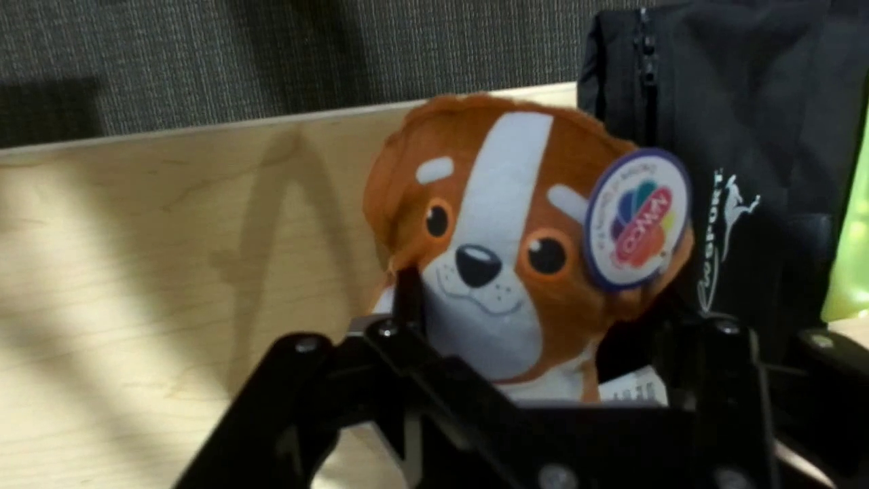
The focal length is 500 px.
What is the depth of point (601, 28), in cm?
16.0
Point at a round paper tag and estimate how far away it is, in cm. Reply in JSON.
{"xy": [641, 195], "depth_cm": 12.7}
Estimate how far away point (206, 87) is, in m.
0.903
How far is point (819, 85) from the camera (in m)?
0.172
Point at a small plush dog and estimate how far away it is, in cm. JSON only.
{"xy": [493, 164], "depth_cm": 13.8}
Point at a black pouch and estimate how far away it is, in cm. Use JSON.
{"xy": [722, 80], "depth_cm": 16.1}
